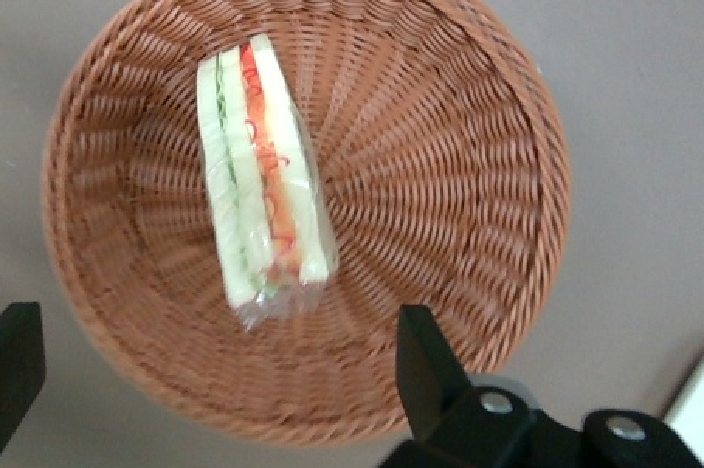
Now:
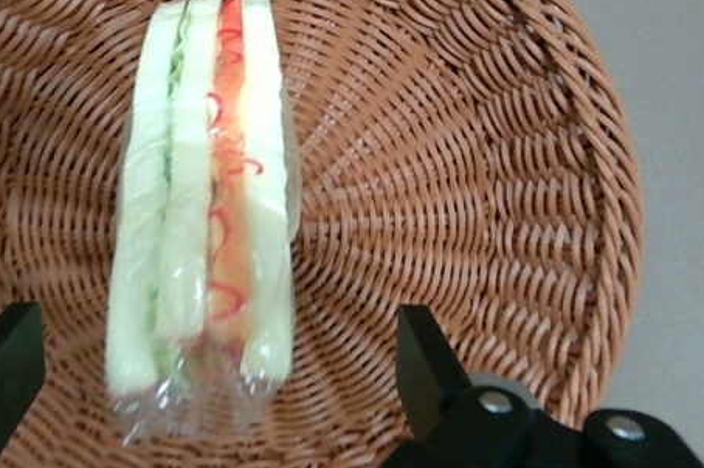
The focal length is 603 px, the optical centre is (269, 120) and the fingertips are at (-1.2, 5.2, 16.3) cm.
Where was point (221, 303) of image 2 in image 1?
[280, 246]
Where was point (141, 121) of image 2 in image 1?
[209, 149]
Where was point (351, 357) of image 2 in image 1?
[393, 264]
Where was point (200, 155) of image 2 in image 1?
[250, 162]
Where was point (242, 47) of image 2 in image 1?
[259, 81]
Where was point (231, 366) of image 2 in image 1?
[293, 278]
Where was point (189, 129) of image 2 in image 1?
[239, 147]
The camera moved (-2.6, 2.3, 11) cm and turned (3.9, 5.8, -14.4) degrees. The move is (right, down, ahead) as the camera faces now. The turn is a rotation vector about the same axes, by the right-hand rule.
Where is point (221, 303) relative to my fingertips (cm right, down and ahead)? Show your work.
Same point in image 1: (280, 246)
Lens distortion: small
Without the rotation = (280, 246) rotated by (-3.9, -5.8, 14.4) degrees = (181, 281)
Shift in x = 181 − 221 = -40 px
Pixels from centre = 181 − 269 = -88 px
Depth = (focal length × move right − pixels from centre × move ahead) ÷ shift = (603 × (-2.6) − (-88) × 11) ÷ (-40) = (-1567.8 − (-968)) ÷ (-40) = -599.8 ÷ (-40) = 15.0 cm
Right of the camera = (x − centre x) × depth ÷ focal length = (221 − 269) × 15.0 ÷ 603 = -1.2 cm
Down from the camera = (y − centre y) × depth ÷ focal length = (303 − 120) × 15.0 ÷ 603 = 4.6 cm
Offset = (right, down, depth) − fingertips = (-1.2, 4.6, 15.0) − (-1.2, 5.2, 16.3) = (0.0, -0.6, -1.3) cm
Between the fingers? yes
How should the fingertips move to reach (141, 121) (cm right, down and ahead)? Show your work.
Same point in image 1: (209, 149)
Lens distortion: small
Without the rotation = (209, 149) rotated by (-3.9, -5.8, 14.4) degrees = (136, 167)
Shift in y = 167 − 121 = 46 px
Pixels from centre = 167 − 120 = 47 px
Depth = (focal length × move down − pixels from centre × move ahead) ÷ shift = (603 × 2.3 − 47 × 11) ÷ 46 = (1386.9 − 517) ÷ 46 = 869.9 ÷ 46 = 18.9 cm
Right of the camera = (x − centre x) × depth ÷ focal length = (141 − 269) × 18.9 ÷ 603 = -4.0 cm
Down from the camera = (y − centre y) × depth ÷ focal length = (121 − 120) × 18.9 ÷ 603 = 0.0 cm
Offset = (right, down, depth) − fingertips = (-4.0, 0.0, 18.9) − (-1.2, 5.2, 16.3) = (-2.8, -5.2, 2.6) cm
Between the fingers? no
